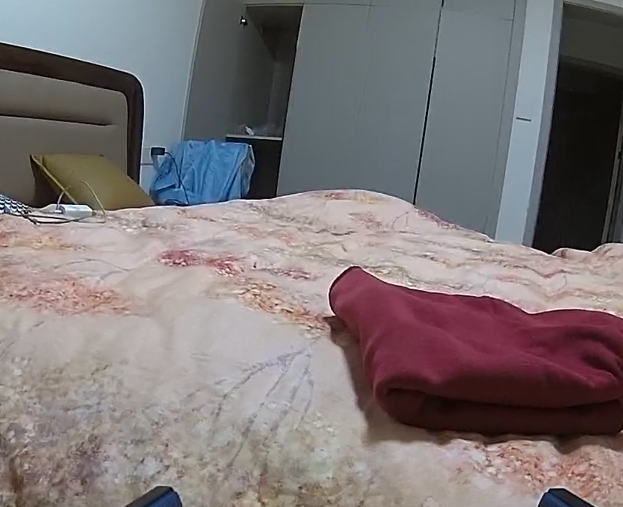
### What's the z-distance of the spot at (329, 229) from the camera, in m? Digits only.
1.5

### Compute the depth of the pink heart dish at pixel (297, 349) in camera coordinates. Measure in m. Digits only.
Not in the image.

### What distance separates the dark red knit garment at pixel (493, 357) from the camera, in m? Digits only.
0.3

